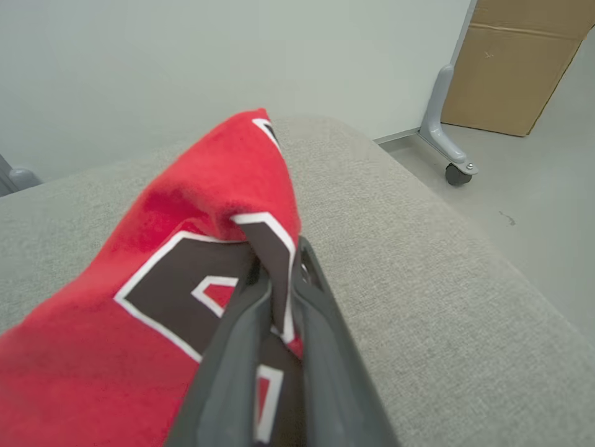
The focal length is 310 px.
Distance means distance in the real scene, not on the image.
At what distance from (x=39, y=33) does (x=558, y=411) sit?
68.7 centimetres

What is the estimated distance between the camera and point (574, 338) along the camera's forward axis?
0.20 metres

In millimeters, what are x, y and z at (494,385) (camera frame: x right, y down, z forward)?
(113, 93, 183)

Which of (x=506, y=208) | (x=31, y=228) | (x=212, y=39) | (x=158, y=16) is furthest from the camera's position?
(x=506, y=208)

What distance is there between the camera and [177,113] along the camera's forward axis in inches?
22.50

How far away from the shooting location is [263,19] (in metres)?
0.53

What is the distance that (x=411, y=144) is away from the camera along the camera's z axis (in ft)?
3.15

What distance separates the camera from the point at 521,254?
670 millimetres

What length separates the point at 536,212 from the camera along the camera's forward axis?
0.76 meters

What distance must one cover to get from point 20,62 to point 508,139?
1193mm

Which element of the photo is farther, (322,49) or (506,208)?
(506,208)

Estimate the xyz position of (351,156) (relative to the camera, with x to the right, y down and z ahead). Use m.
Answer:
(0.053, -0.067, 0.314)

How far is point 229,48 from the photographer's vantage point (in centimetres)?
53.6

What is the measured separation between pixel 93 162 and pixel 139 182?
1.281 ft

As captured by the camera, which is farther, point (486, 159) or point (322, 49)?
point (486, 159)

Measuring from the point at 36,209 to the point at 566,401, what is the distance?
0.41m

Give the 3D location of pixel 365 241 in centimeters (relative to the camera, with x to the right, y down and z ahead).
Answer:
(5.2, 1.4, 24.3)

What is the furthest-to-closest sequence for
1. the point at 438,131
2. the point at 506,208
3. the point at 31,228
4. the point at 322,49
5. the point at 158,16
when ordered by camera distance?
1. the point at 438,131
2. the point at 506,208
3. the point at 322,49
4. the point at 158,16
5. the point at 31,228

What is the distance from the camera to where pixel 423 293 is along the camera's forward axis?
0.22 meters

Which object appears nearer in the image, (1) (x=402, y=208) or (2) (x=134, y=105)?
(1) (x=402, y=208)

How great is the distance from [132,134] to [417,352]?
23.34 inches

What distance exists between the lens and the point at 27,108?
45.3 cm

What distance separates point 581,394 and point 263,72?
2.014 feet
